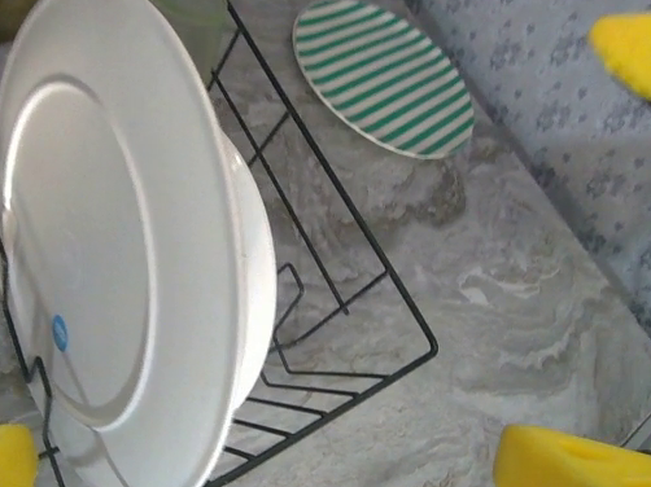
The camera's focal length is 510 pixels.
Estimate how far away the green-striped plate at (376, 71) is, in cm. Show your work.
Actual size ≈ 25.6 cm
Edges: (311, 5), (456, 150)
Size in pixels = sqrt((456 - 311)^2 + (150 - 5)^2) = 205 px
Depth = focal length * actual size / size in pixels = 510 * 25.6 / 205 = 63.7 cm
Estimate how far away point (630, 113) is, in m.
0.63
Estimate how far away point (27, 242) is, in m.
0.29
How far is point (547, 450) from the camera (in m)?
0.08
